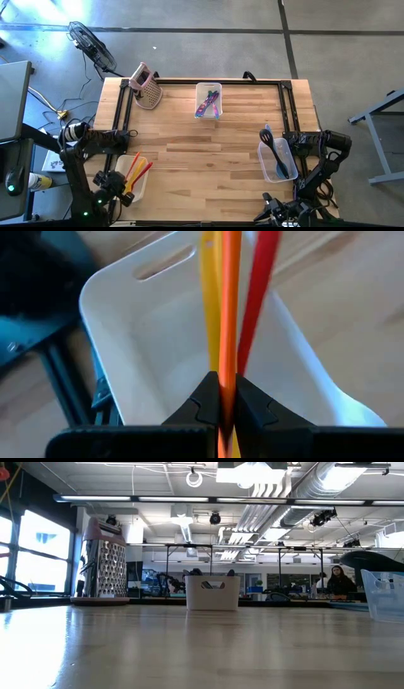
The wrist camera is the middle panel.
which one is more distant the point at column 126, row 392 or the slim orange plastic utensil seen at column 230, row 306 The point at column 126, row 392 is the farther one.
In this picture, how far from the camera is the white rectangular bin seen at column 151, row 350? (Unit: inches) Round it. Around 9 inches.
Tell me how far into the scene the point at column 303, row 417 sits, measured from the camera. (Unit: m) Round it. I'd say 0.19 meters.
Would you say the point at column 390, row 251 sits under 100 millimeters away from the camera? no
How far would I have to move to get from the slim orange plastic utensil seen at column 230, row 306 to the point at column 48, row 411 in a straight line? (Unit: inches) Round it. Roughly 10 inches.
